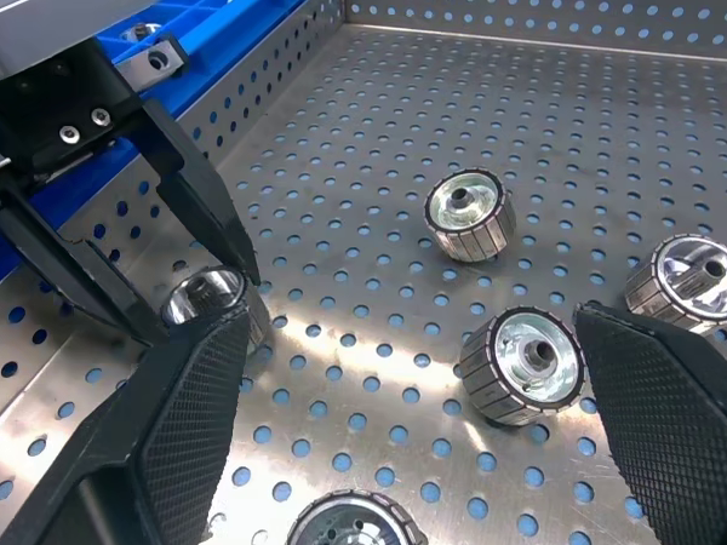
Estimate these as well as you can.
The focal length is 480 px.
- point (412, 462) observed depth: 17 centimetres.
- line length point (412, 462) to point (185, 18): 33 centimetres.
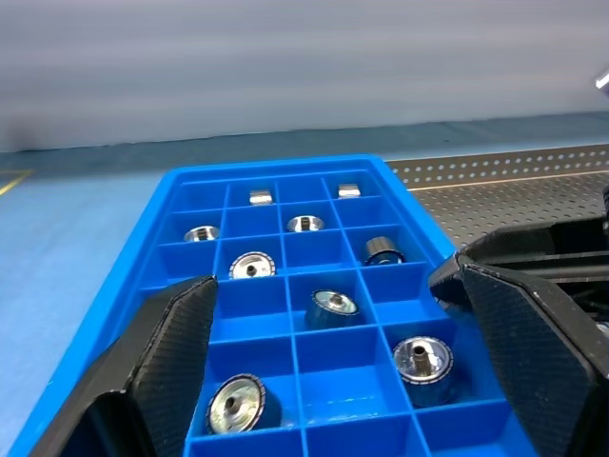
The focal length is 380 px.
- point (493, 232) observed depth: 20 centimetres.
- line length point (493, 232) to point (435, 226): 9 centimetres.
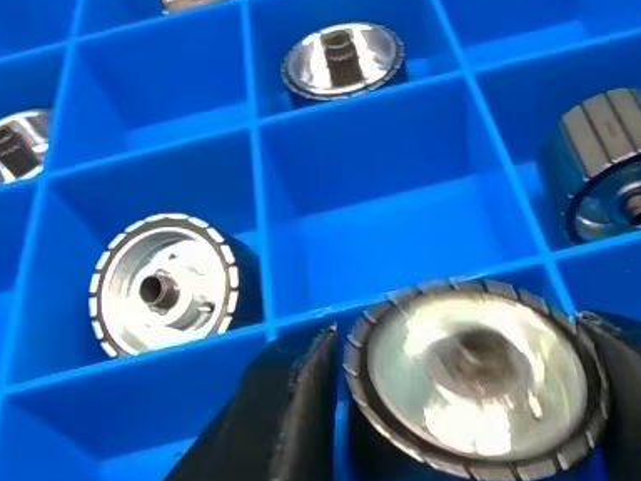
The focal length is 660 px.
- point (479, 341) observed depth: 10 centimetres.
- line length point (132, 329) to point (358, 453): 6 centimetres.
